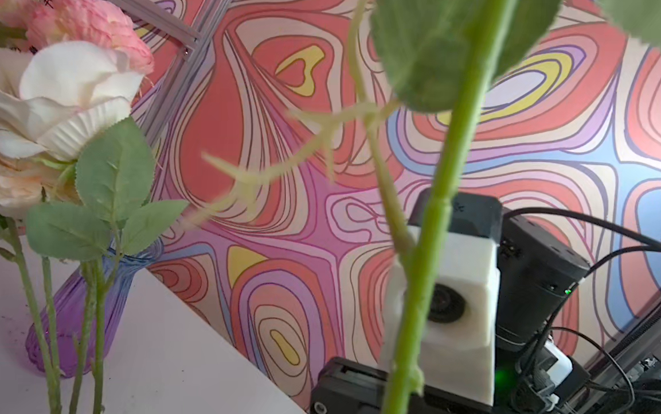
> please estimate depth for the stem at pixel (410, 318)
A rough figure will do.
9 cm
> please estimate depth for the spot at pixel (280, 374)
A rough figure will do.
87 cm
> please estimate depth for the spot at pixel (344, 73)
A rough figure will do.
79 cm
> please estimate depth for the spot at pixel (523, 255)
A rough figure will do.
20 cm
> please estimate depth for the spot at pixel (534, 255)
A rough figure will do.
20 cm
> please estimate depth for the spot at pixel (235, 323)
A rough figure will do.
89 cm
